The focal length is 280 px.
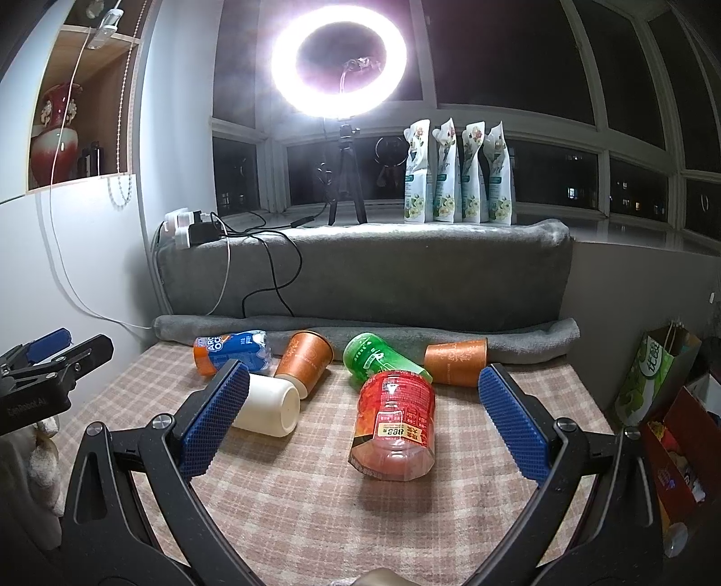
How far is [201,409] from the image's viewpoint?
72mm

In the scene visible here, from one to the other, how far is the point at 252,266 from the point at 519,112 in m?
1.208

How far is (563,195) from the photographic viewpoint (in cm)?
99.8

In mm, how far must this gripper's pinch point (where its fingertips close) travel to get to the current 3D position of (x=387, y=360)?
220

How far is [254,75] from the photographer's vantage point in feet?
3.108

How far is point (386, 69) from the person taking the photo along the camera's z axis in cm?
41.1

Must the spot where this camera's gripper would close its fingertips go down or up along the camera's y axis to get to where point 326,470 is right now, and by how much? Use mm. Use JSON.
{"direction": "down", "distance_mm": 159}

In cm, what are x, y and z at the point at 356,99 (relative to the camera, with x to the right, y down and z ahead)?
(-1.0, -35.0, 43.9)

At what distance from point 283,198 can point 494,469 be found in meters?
1.239

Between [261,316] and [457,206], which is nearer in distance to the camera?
[261,316]

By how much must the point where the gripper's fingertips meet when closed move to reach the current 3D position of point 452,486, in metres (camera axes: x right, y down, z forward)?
(0.087, 0.159, 0.079)

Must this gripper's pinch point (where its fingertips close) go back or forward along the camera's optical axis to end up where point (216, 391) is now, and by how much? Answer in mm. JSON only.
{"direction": "back", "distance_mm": 48}

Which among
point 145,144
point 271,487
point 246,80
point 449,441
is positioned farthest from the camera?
point 246,80

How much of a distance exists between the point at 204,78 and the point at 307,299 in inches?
31.76

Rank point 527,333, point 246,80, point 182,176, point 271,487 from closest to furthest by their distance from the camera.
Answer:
point 271,487 < point 527,333 < point 182,176 < point 246,80

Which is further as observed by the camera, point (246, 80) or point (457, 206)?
point (246, 80)

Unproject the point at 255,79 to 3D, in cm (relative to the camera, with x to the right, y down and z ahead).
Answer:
(-49.6, -95.6, 95.5)

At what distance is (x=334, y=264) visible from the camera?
0.444m

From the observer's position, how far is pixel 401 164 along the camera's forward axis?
111.2cm

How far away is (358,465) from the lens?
0.224 meters

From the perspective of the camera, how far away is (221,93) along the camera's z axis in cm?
73.6

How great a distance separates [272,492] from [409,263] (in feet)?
1.183

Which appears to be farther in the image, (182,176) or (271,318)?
(182,176)

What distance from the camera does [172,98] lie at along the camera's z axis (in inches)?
19.51

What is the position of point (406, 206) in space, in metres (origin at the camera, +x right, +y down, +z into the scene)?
(0.096, -0.171, 0.581)

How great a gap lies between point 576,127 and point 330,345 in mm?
1396

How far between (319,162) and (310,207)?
20.9 centimetres
